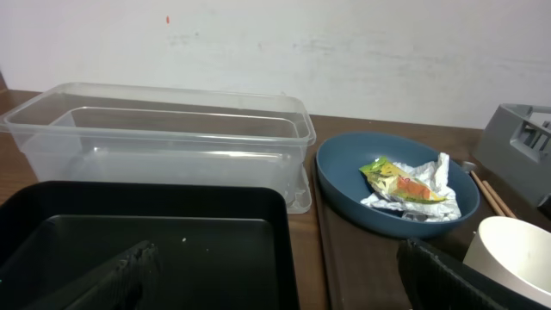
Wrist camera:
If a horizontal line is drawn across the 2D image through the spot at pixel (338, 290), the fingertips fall above it.
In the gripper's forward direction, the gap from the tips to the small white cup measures 10.7 cm.
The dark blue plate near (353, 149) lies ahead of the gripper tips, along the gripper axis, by 32.7 cm.
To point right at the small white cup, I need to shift 20.0 cm to the right and 11.1 cm down.
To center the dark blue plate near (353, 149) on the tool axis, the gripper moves 11.8 cm to the right and 11.2 cm down.
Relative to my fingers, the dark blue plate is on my right.
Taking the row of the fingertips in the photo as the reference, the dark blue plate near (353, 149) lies above it.
